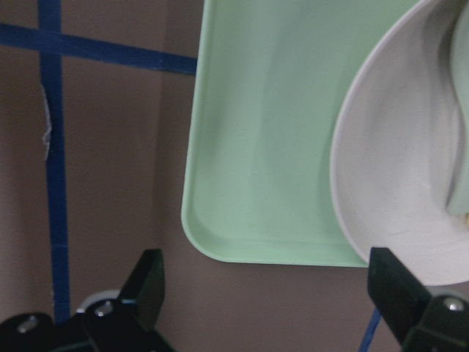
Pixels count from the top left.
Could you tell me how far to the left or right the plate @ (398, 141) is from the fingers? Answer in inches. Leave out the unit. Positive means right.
+3.5
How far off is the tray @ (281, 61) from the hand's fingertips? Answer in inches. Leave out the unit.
4.3
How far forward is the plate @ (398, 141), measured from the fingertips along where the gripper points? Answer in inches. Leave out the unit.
2.9
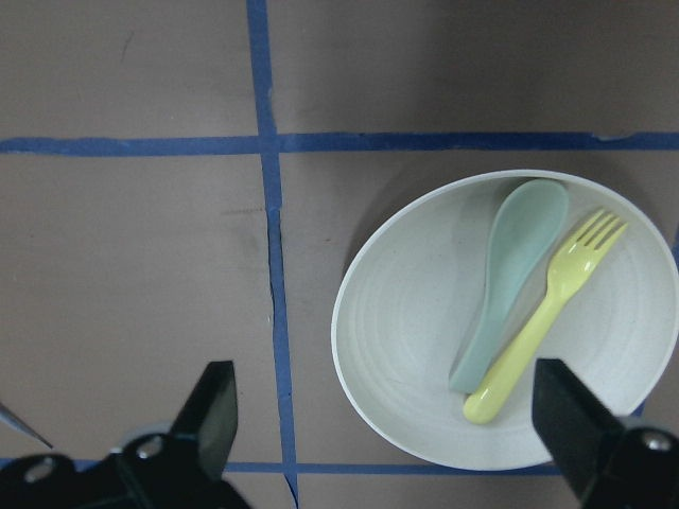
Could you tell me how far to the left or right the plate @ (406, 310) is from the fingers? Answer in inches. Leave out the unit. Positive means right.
+0.8
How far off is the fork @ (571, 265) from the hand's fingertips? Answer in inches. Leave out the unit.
6.7
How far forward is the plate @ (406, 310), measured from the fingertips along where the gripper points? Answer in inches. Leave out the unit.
5.6
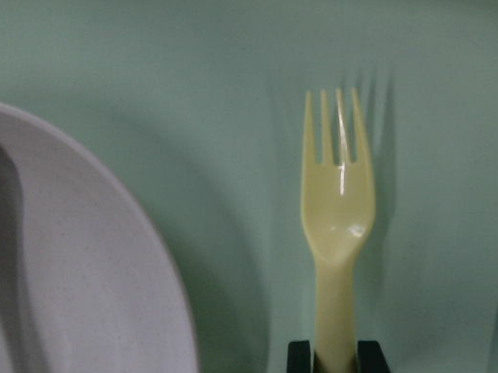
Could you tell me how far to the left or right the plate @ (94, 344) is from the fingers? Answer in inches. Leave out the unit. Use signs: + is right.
-3.6
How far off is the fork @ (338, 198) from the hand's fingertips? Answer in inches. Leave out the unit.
2.4
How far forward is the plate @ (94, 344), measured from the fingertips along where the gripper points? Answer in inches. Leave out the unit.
0.5
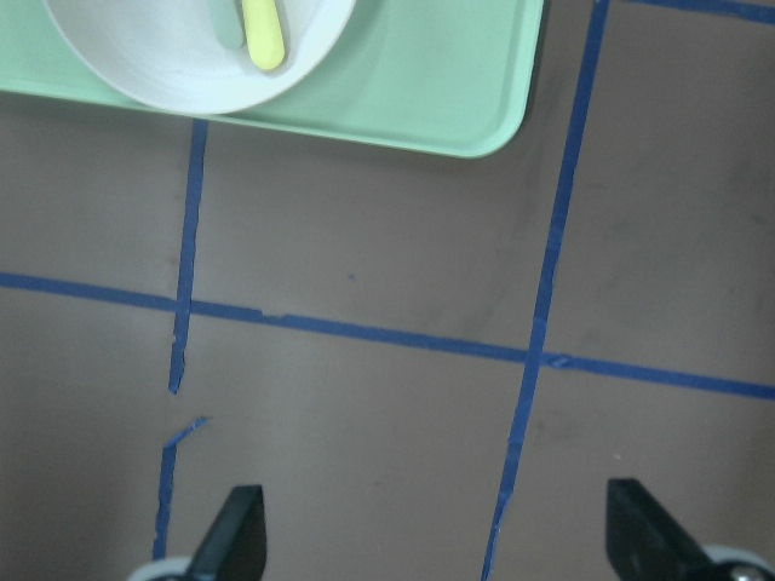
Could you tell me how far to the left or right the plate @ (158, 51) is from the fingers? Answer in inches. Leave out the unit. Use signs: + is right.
-6.3
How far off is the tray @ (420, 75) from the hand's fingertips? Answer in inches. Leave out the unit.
10.9
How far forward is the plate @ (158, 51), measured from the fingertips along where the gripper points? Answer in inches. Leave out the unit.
8.3
